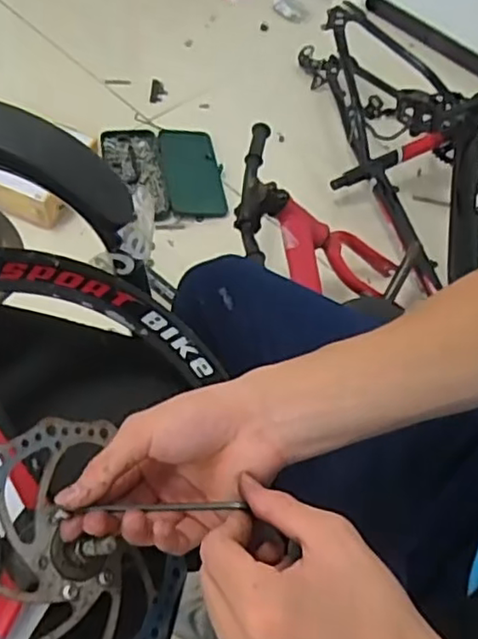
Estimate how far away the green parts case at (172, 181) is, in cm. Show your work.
Edge pixels: (102, 158), (217, 159)
Actual span ≈ 24.1 cm
Span in the image = √((217 − 102)² + (159 − 158)²) = 115 px
Focal length ≈ 640 px
Distance = focal length × actual span / span in the image = 640 × 24.1 / 115 = 134.1 cm
